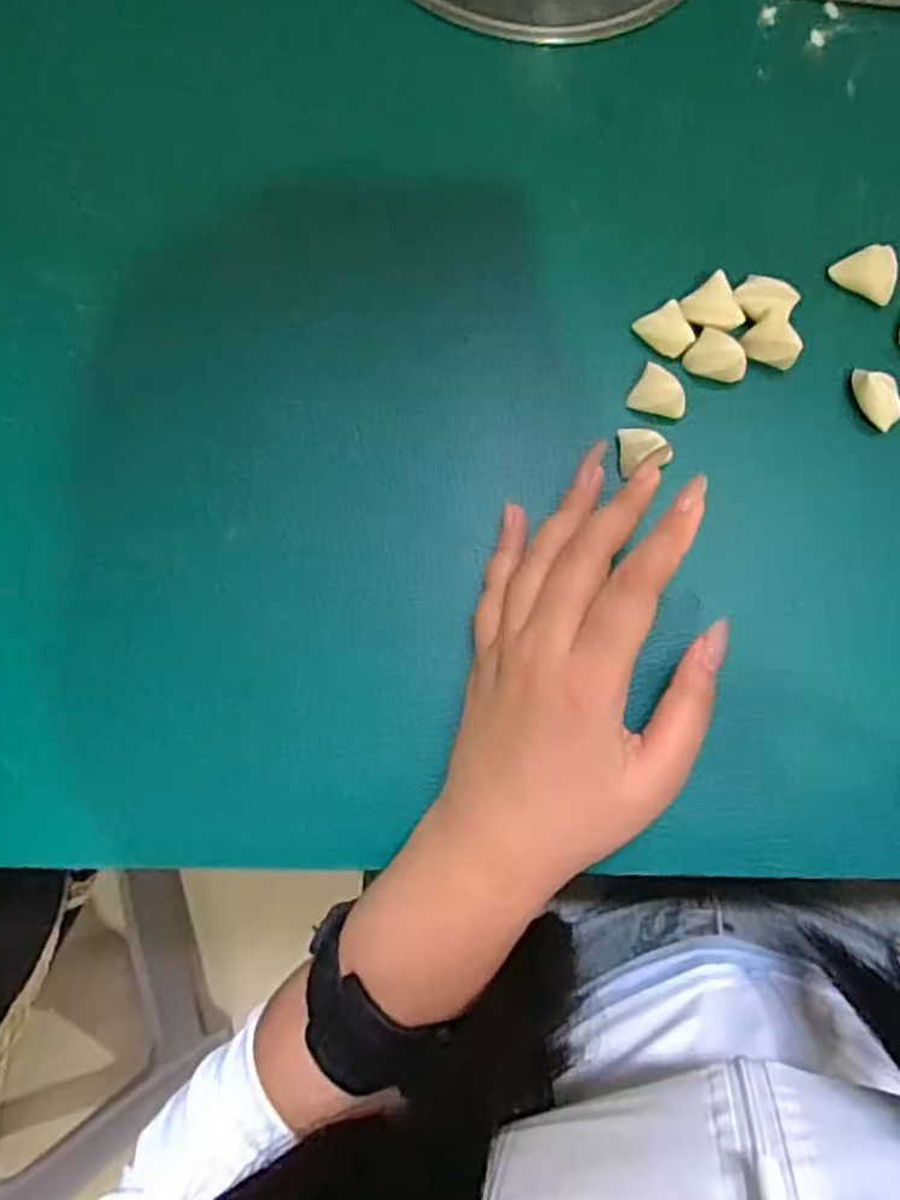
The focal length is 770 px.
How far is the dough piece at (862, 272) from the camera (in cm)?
35.6
